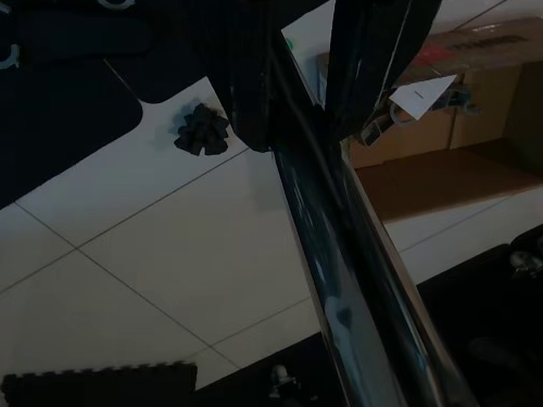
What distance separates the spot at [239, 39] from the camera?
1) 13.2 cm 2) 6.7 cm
2
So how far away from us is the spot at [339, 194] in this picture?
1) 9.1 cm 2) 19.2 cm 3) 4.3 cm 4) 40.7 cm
1
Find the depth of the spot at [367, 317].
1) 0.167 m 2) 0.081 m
2
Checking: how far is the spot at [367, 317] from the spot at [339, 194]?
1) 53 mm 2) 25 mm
2
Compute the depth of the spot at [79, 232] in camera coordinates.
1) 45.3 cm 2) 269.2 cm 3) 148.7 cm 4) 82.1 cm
4
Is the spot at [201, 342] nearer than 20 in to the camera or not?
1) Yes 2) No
2
